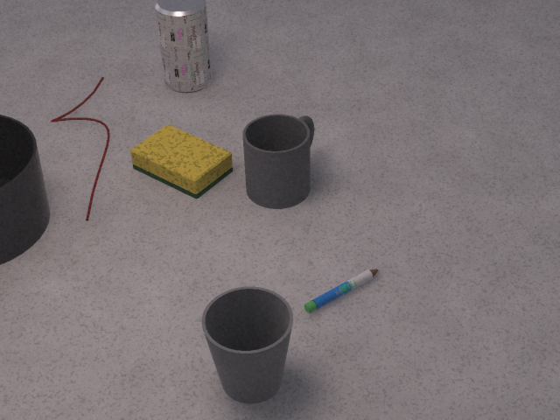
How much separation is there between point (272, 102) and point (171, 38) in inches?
6.20

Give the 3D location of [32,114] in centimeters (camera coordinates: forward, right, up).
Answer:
(124.1, -32.8, 12.7)

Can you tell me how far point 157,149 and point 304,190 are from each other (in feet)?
0.613

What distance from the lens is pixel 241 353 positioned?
2.623 ft

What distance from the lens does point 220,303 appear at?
0.855 m

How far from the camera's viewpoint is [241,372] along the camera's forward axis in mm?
822

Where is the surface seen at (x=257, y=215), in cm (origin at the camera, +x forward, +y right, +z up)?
(106.8, -2.5, -0.7)

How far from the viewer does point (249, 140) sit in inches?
42.50

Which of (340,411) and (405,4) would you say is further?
(405,4)

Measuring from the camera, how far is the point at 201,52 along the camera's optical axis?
123.8 centimetres

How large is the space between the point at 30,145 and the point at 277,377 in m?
0.416

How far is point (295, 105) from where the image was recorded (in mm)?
1241

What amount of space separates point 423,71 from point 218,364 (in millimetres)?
623

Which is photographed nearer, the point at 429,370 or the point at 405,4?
the point at 429,370

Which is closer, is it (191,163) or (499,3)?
(191,163)

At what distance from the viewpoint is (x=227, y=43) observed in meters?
1.372

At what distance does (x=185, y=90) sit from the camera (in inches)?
49.75
